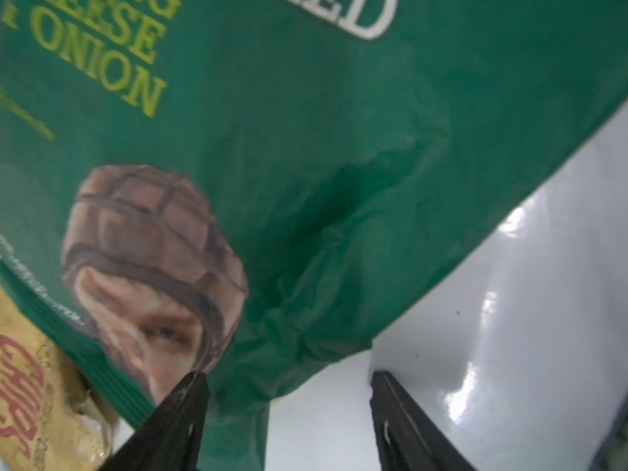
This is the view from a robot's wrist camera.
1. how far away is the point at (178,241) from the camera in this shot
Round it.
8 cm.
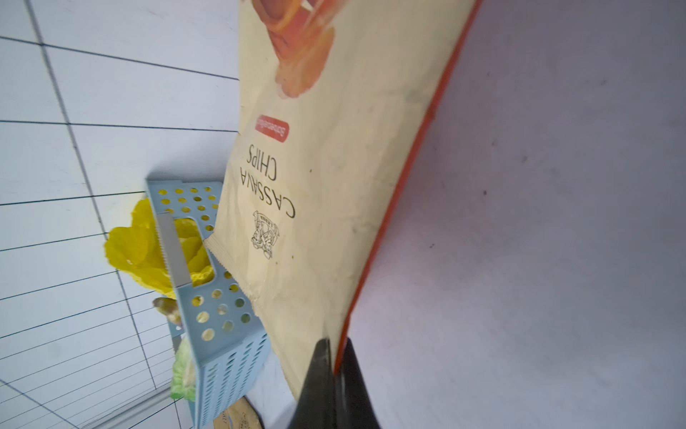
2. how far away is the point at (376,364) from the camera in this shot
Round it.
15 cm.
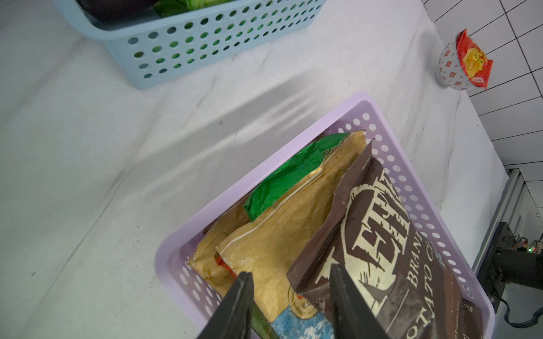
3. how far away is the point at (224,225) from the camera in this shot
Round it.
18 cm.
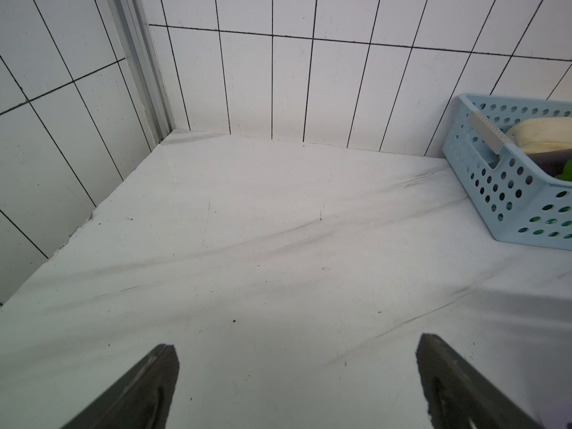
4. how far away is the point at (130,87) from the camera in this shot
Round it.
36 cm.
